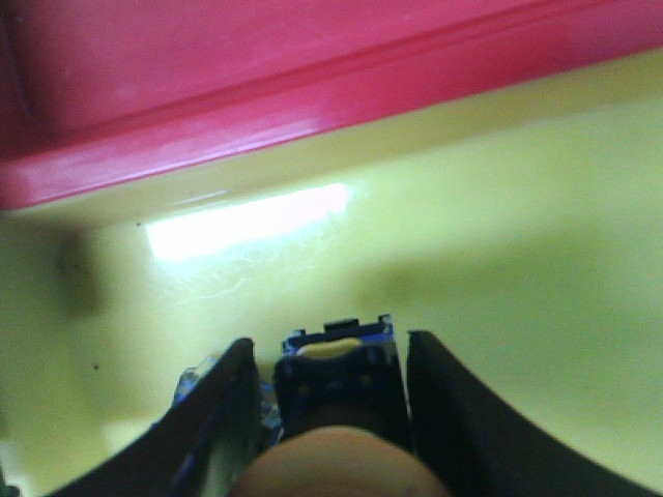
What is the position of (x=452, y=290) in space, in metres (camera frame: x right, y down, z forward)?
(0.042, 0.018, 0.173)

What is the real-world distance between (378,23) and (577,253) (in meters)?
0.10

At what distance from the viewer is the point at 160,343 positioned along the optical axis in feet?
0.62

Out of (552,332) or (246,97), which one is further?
(552,332)

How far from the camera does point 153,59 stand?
17.4 centimetres

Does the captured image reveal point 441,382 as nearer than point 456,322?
Yes

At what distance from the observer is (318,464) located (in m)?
0.08

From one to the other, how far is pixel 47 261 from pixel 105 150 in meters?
0.06

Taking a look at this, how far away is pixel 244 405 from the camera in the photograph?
0.10 metres

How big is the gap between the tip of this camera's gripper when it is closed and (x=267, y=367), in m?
0.07

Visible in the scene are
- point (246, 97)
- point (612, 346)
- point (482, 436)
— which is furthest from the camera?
point (612, 346)

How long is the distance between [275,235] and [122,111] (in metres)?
0.07

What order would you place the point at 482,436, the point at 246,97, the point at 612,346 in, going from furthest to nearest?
the point at 612,346 → the point at 246,97 → the point at 482,436

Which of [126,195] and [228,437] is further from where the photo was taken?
[126,195]

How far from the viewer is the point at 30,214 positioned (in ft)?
0.53

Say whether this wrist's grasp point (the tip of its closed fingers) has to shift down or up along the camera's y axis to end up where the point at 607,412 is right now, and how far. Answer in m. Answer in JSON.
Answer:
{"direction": "down", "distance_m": 0.027}

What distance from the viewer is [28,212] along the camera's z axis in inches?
6.30

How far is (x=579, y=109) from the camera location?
160 millimetres

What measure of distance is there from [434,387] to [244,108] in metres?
0.09

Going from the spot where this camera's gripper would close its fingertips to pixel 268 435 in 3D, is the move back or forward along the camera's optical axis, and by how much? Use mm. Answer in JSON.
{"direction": "forward", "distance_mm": 25}

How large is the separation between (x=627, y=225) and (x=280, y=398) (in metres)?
0.12

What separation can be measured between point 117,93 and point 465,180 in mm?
122

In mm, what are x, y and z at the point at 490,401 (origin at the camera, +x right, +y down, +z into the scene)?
(26, 27, 83)

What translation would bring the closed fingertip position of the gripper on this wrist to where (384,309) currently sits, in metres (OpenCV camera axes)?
(0.017, -0.007, 0.060)

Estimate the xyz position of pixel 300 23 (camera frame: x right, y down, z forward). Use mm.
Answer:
(-9, -69, 167)

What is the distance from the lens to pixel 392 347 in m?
0.11

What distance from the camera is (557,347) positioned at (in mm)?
172
